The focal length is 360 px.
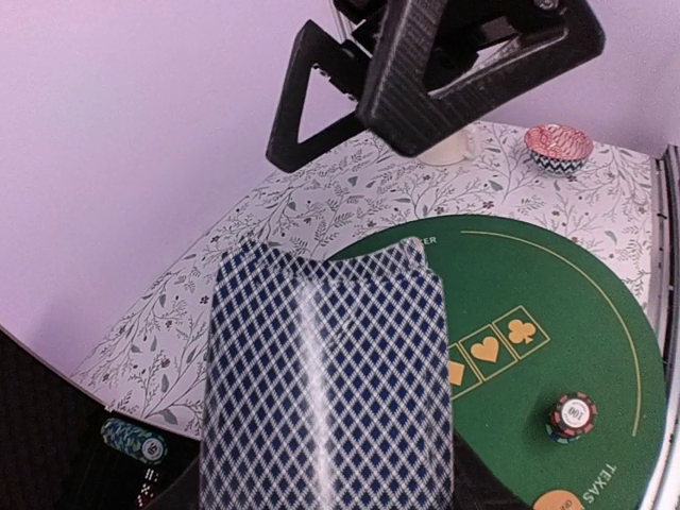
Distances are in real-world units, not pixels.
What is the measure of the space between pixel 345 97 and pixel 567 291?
70.2 centimetres

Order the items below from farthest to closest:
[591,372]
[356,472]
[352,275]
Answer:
[591,372], [352,275], [356,472]

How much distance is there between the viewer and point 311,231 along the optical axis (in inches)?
22.63

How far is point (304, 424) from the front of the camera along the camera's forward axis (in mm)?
70

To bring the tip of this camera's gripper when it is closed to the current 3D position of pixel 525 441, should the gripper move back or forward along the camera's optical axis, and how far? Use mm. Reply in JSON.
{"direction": "forward", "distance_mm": 179}

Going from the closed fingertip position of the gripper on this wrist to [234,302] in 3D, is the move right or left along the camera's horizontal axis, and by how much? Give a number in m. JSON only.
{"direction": "left", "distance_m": 0.025}

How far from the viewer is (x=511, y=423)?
29.0cm

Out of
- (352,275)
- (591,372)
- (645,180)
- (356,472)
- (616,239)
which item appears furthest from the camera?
(645,180)

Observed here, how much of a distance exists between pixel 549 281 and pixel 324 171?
46.1 cm

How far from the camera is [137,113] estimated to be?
495 millimetres

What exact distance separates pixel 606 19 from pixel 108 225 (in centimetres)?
92.2

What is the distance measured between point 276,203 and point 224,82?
0.251 m

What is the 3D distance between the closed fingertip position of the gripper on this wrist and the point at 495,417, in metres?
0.278

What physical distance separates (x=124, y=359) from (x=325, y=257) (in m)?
0.358

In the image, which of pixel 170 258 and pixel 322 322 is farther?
pixel 170 258

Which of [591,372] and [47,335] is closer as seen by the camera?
[591,372]

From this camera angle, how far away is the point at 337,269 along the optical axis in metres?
0.094

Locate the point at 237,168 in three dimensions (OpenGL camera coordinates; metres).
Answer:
(-0.196, 0.161, -0.680)

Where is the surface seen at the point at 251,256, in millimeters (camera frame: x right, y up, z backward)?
(-23, -2, -95)

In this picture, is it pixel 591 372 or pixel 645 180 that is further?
pixel 645 180

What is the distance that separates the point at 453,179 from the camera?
0.572 meters

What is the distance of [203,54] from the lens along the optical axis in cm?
54.8

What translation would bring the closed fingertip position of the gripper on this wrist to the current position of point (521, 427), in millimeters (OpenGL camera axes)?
(173, -115, -190)

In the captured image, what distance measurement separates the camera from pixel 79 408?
345mm

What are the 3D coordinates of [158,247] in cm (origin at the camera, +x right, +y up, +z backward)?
(-31.8, 0.6, -59.3)

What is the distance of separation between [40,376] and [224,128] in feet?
1.688

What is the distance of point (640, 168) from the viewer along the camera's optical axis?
1.519 ft
